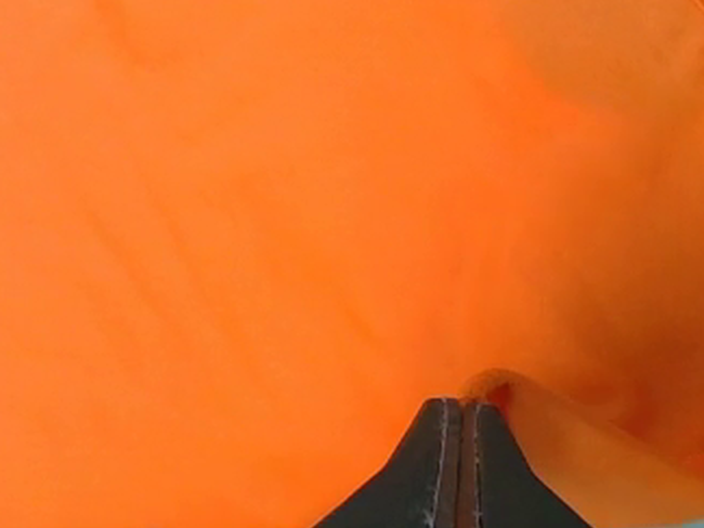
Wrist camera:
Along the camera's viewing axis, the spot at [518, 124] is 11.3 inches out.
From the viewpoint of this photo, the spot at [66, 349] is 17.1 inches away.
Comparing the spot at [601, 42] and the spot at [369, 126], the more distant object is the spot at [369, 126].
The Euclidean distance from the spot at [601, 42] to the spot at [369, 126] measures 3.7 inches.
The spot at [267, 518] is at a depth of 14.0 inches.
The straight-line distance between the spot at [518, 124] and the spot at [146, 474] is 9.3 inches.
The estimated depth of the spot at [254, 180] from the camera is 14.2 inches.
